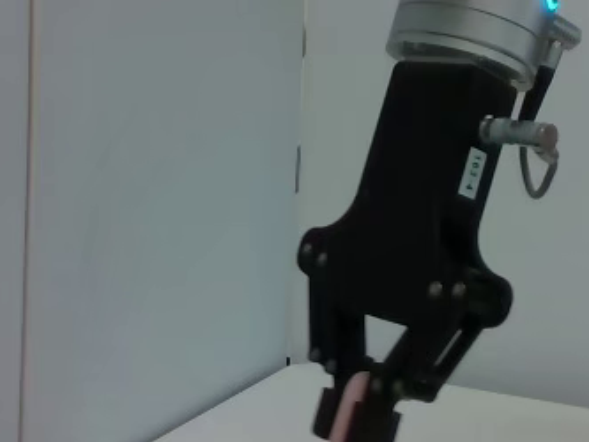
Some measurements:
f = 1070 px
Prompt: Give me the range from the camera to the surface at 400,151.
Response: ~0.380 metres

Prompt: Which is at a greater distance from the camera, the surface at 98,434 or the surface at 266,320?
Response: the surface at 266,320

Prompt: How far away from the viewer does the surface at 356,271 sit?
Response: ~0.383 metres

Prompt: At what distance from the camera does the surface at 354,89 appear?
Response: ~0.998 metres

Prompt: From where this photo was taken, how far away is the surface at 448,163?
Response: ~0.372 metres

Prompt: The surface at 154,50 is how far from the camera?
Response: ~0.752 metres

